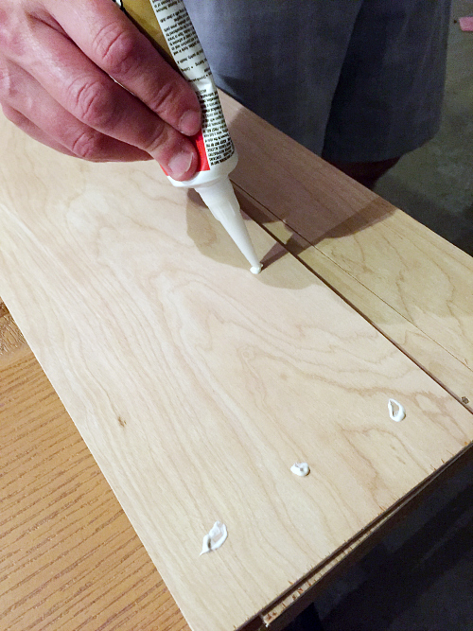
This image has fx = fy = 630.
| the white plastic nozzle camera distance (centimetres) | 31.4 |
